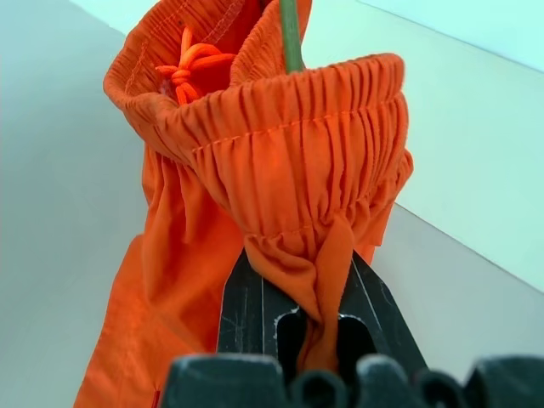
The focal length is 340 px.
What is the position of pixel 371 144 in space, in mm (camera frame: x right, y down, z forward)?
(21, -12, 70)

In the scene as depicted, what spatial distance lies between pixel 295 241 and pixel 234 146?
0.074 feet

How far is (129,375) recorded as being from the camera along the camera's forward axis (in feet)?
0.64

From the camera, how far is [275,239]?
0.221 ft

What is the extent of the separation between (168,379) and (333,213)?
0.04 m

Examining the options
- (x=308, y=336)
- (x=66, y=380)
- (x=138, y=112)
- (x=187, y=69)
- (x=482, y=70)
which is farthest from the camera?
(x=482, y=70)

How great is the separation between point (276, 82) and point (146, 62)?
11.7 centimetres

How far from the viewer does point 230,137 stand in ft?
0.22

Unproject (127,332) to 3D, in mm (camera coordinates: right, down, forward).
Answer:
(-87, 81, 204)

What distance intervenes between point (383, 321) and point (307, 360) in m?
0.02

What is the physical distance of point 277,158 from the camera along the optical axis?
0.07 m

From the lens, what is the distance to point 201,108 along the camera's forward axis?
0.214ft

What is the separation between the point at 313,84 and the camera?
64 millimetres

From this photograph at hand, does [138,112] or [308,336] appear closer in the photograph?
[308,336]

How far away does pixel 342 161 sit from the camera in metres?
0.07

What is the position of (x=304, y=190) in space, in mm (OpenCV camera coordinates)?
(7, -2, 67)

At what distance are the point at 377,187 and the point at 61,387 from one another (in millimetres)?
261

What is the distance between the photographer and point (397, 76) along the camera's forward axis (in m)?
0.07

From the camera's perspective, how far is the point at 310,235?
69mm

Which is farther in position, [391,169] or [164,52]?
[164,52]

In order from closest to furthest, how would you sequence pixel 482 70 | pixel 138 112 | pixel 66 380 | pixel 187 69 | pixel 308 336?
pixel 308 336 → pixel 138 112 → pixel 187 69 → pixel 66 380 → pixel 482 70

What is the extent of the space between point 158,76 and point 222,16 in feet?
0.15

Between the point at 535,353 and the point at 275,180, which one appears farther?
the point at 535,353
